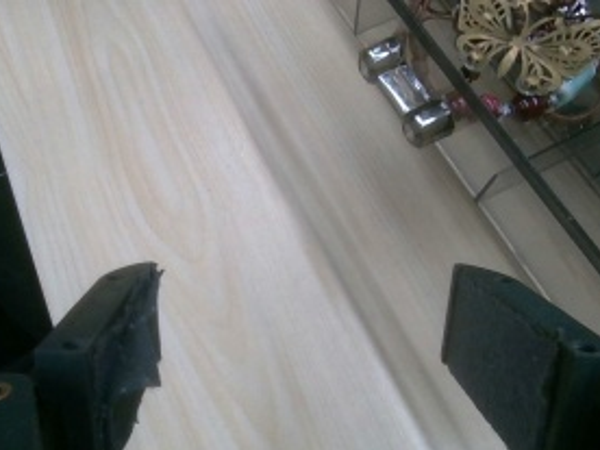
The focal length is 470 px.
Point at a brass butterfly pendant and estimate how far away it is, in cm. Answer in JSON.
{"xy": [542, 48], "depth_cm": 13.8}
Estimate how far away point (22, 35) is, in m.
0.237
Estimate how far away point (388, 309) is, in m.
0.189
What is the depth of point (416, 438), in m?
0.173
